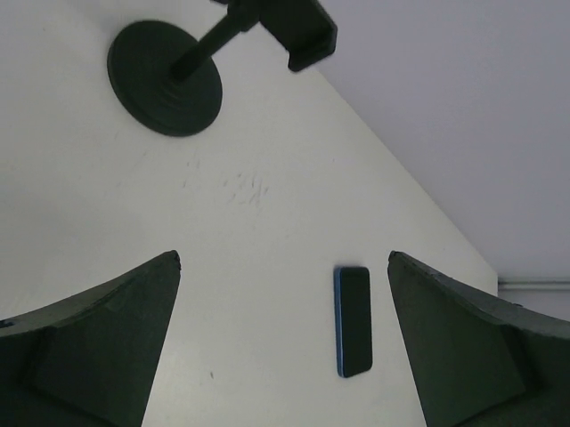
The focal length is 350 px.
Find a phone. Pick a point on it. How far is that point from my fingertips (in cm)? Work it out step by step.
Where the fingertips would meet: pixel (283, 259), depth: about 14.9 cm
Phone: pixel (353, 311), depth: about 48.3 cm
Forward = object depth - fingertip depth = 48.3 - 14.9 = 33.4 cm
Right of the fingertips: about 9.3 cm
Down from the fingertips: about 11.1 cm
Distance = sqrt(forward^2 + right^2 + down^2) = sqrt(33.4^2 + 9.3^2 + 11.1^2) = 36.4 cm
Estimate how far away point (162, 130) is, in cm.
32.7
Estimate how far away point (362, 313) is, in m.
0.50
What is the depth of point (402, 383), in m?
0.56
